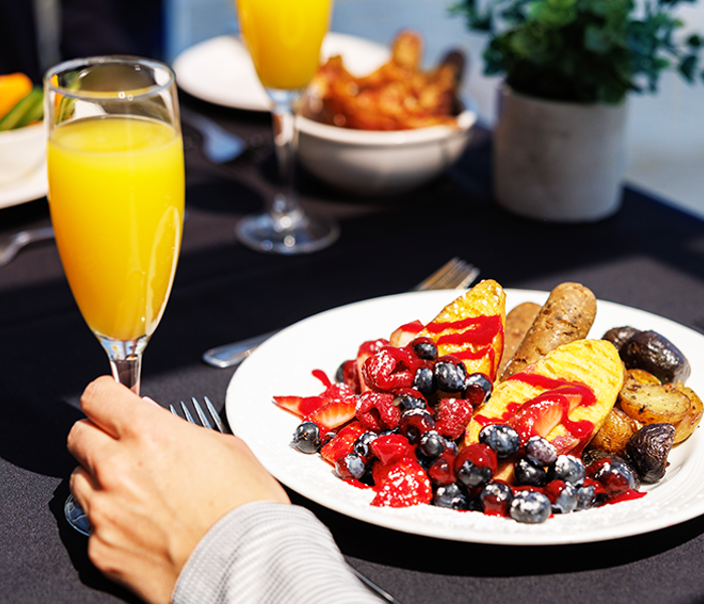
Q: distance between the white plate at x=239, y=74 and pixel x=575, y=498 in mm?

595 mm

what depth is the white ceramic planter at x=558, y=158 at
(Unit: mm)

826 mm

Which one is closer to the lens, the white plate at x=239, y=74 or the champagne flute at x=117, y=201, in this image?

the champagne flute

